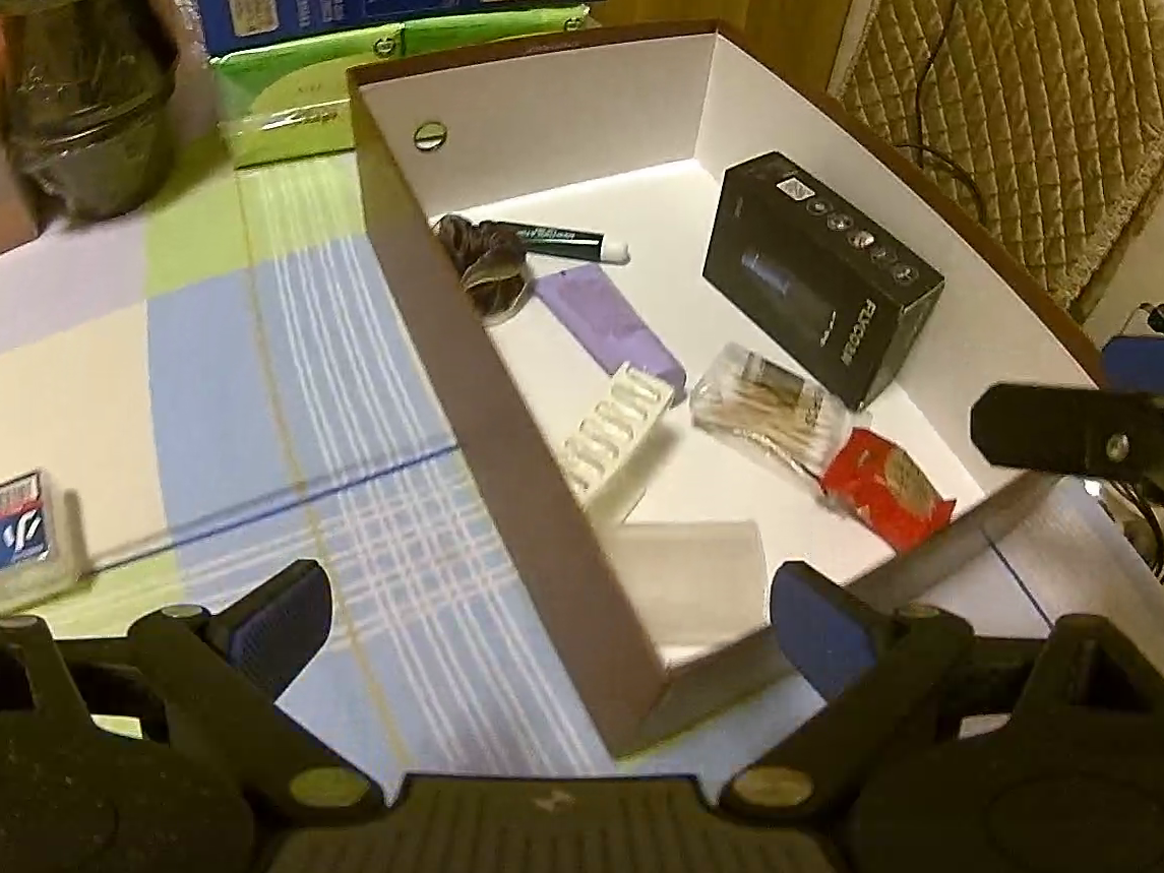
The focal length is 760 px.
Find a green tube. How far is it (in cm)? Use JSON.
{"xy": [557, 239], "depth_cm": 45.1}
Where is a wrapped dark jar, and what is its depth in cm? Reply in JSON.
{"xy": [79, 76], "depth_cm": 37.6}
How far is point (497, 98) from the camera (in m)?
0.424
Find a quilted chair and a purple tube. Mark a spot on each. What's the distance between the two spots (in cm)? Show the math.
Quilted chair: pixel (1025, 86), depth ≈ 66.8 cm
Purple tube: pixel (608, 325), depth ≈ 39.3 cm
Offset across the image ≈ 57.4 cm
Depth offset = 66.8 - 39.3 = 27.5 cm
Straight-line distance = √(offset across the image² + depth offset²) = √(57.4² + 27.5²) = 63.6 cm
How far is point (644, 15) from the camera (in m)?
0.779
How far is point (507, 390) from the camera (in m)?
0.246
